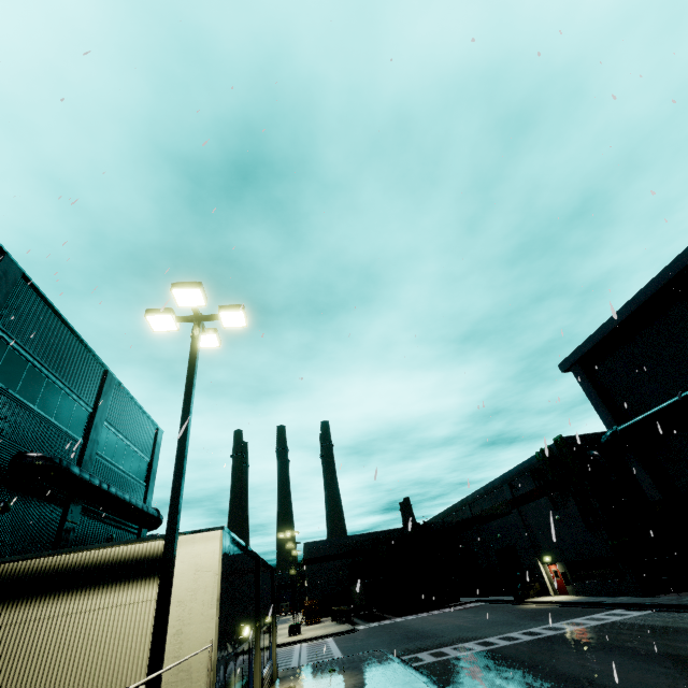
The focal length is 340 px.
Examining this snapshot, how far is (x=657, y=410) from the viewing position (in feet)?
66.6

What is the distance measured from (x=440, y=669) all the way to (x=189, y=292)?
1967cm

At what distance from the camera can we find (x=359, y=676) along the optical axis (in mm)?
15859

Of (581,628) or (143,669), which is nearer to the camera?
(143,669)

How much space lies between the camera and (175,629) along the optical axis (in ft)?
22.4

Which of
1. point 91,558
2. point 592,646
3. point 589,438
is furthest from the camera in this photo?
point 589,438

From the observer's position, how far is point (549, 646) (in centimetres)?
1628

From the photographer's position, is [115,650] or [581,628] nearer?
[115,650]

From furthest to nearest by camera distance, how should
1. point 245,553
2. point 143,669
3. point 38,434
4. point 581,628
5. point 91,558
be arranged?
1. point 581,628
2. point 38,434
3. point 245,553
4. point 91,558
5. point 143,669

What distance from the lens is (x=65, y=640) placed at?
266 inches

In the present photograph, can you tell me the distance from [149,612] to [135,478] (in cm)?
1732

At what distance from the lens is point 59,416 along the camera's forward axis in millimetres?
15117

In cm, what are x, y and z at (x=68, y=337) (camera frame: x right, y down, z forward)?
(-1273, -32, 1588)

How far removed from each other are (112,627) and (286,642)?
3470cm

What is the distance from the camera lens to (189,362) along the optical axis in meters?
8.26

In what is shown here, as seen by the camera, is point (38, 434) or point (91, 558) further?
point (38, 434)

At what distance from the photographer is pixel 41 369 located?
1403 cm

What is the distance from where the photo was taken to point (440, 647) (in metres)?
20.3

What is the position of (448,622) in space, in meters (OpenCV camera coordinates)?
(8.84, 23.53, 29.02)

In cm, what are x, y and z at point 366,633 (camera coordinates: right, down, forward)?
(202, 2657, 3155)

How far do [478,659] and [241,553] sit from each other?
44.5 ft

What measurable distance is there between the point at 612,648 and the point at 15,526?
23723mm

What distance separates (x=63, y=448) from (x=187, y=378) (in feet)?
38.6
